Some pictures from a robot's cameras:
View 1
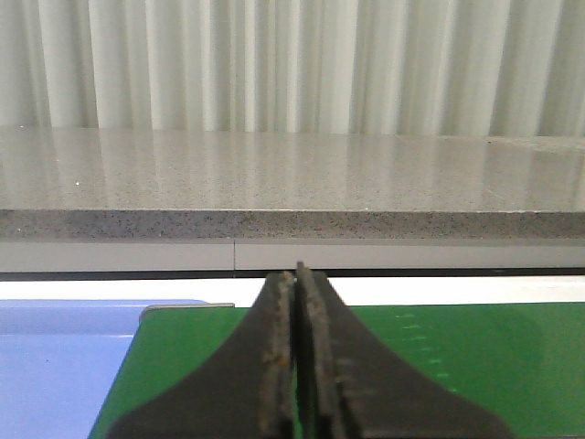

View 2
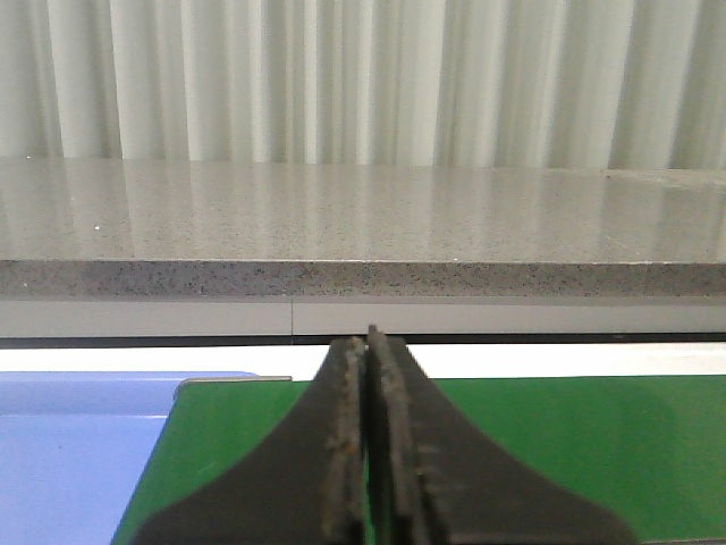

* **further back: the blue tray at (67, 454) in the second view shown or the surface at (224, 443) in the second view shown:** the blue tray at (67, 454) in the second view shown
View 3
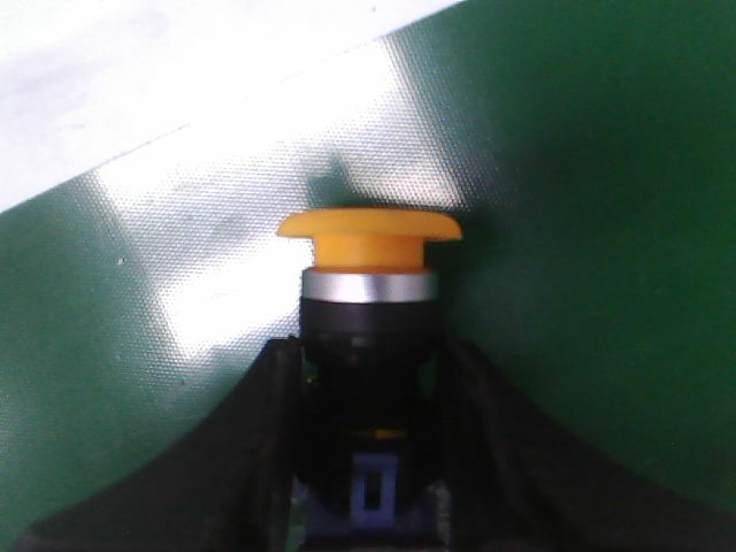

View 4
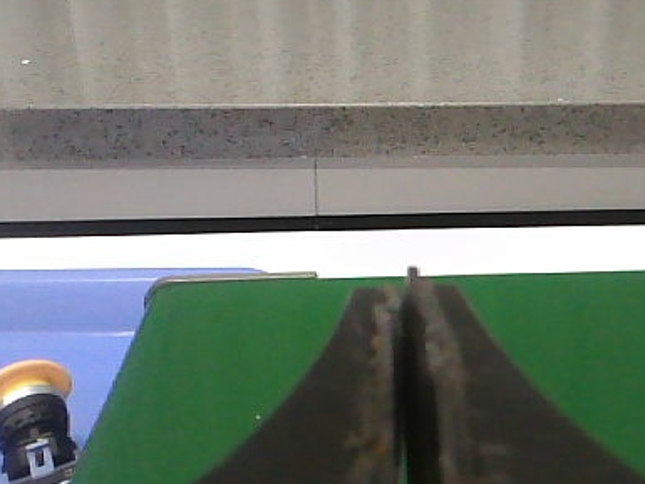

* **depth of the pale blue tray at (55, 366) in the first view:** 411mm
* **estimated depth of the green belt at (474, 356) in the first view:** 340mm
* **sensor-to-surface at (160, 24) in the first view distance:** 992mm
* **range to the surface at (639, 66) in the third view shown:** 139mm
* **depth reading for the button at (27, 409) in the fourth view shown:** 368mm
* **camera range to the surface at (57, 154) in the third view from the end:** 1054mm
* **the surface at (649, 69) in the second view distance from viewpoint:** 1027mm
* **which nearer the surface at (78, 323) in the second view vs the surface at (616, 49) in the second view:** the surface at (78, 323) in the second view
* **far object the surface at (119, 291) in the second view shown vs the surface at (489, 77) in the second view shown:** the surface at (489, 77) in the second view shown
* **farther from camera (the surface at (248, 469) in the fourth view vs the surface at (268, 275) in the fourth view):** the surface at (268, 275) in the fourth view
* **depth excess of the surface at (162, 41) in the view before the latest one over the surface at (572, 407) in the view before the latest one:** 69mm
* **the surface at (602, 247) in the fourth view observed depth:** 543mm
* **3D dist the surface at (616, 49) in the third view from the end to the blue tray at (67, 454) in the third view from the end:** 1020mm
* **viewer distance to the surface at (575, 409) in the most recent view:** 309mm
